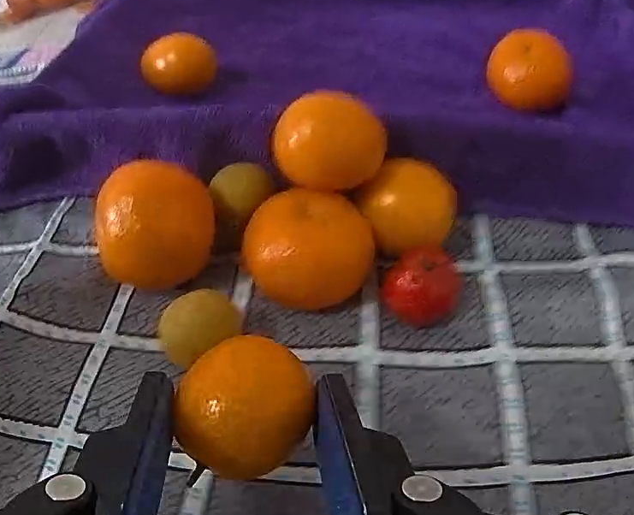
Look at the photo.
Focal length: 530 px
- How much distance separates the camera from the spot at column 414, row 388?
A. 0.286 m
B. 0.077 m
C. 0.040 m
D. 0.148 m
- D.
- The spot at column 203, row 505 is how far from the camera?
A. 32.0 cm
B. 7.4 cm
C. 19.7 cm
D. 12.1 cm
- D.
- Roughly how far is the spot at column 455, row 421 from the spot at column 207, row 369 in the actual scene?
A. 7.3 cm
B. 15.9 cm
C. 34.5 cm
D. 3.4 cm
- A.
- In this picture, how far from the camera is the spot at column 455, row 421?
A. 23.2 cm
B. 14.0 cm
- B.
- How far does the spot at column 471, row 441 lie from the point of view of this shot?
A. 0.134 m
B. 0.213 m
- A.
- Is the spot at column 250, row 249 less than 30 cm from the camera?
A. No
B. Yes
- B.
